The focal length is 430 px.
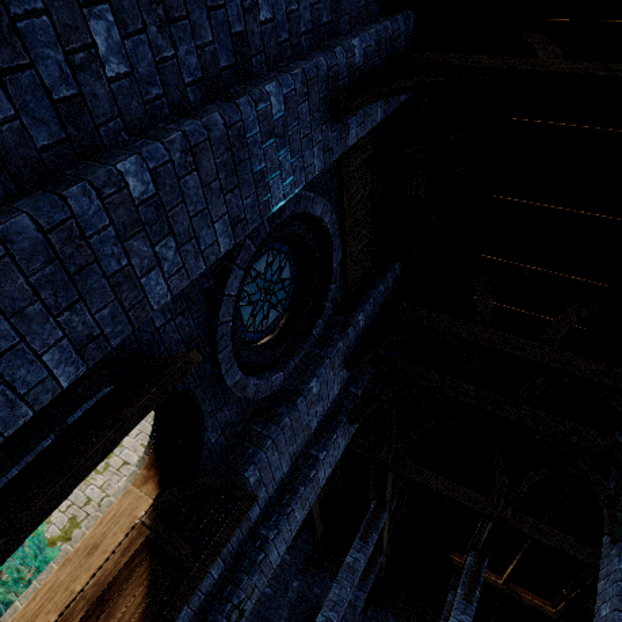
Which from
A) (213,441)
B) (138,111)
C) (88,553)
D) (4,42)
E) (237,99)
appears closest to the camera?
(4,42)

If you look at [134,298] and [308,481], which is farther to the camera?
[308,481]

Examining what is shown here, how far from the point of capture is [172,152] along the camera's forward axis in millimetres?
2822

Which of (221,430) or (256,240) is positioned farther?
(221,430)

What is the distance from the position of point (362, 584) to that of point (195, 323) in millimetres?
15154

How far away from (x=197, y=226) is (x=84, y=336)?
1.08 meters

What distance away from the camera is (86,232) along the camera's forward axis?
8.14 feet

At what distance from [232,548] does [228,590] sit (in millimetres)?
1280

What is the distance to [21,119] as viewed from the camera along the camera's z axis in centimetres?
230

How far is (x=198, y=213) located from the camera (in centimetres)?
318

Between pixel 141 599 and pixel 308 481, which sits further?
pixel 308 481

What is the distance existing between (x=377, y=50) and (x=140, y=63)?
2.99 m

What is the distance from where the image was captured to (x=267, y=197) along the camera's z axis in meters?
3.84

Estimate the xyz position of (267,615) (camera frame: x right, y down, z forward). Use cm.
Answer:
(-180, 1275, 1822)

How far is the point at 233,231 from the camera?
11.8ft

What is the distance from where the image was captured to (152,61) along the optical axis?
9.28 feet

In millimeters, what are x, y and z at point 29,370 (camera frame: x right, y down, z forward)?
(-1557, 329, 2442)

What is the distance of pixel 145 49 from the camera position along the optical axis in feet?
9.06

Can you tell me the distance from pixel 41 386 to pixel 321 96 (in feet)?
11.0

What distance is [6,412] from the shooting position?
7.89 ft

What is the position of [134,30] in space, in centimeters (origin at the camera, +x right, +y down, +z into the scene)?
(-107, -171, 267)

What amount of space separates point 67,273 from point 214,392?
2.56m

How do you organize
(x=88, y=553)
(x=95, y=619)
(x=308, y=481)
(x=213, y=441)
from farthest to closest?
(x=308, y=481) > (x=213, y=441) > (x=88, y=553) > (x=95, y=619)
